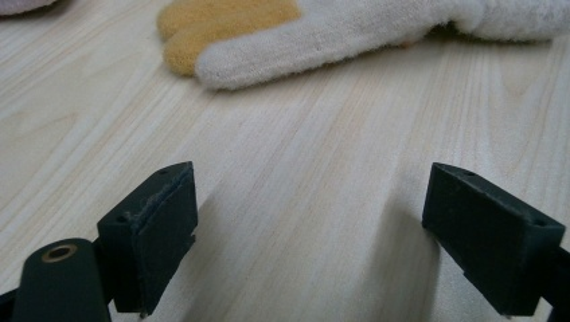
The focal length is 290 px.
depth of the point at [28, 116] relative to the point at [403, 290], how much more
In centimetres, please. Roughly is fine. 3 cm
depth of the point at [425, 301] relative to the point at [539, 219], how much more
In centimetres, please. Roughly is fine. 3 cm
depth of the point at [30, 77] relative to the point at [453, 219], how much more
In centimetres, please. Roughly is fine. 6 cm
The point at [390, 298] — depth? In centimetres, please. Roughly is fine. 9 cm
